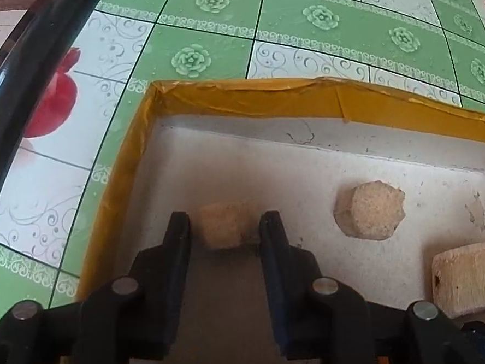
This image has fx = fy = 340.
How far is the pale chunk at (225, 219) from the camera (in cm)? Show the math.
Actual size: about 1.7 cm
Edges: (223, 203), (229, 249)
Size in pixels = sqrt((229 - 223)^2 + (249 - 203)^2) = 46 px
Distance from the camera = focal length * actual size / size in pixels = 340 * 1.7 / 46 = 12.6 cm
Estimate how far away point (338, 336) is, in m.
0.060
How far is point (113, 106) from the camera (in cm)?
15.7
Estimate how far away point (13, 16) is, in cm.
124.8
